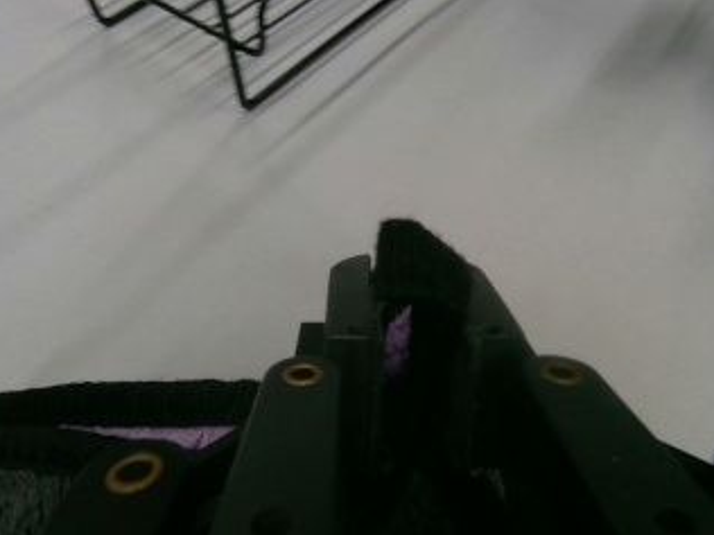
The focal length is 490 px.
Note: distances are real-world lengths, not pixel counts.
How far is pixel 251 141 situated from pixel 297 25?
0.090 m

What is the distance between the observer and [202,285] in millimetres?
179

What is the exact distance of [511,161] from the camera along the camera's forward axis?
8.54 inches

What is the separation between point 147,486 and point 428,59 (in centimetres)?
24.6

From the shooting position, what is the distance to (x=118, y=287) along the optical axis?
0.580 feet

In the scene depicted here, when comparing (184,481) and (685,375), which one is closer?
(184,481)

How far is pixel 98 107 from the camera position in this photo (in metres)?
0.226

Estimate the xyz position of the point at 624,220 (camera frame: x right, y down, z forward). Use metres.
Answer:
(0.110, -0.019, 0.202)

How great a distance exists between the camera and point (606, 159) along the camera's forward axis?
0.220 metres

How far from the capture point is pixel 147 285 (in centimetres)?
17.8

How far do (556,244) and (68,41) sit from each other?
26.1 cm

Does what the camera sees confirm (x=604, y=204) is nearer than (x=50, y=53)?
Yes

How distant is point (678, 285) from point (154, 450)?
19.4cm

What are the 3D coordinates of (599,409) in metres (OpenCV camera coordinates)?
(0.031, 0.018, 0.063)

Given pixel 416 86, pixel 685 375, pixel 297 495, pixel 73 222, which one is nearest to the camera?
pixel 297 495

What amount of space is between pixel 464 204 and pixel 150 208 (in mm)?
128

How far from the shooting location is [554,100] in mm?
240

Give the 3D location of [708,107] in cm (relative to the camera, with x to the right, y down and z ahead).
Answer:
(17.2, -7.9, 24.0)

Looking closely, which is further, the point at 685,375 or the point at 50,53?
the point at 50,53

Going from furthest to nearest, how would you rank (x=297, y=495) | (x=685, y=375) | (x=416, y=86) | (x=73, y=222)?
(x=416, y=86), (x=73, y=222), (x=685, y=375), (x=297, y=495)

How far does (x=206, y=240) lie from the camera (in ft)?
0.620

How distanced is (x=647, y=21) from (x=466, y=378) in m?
0.295

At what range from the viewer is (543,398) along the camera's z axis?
2.58 inches
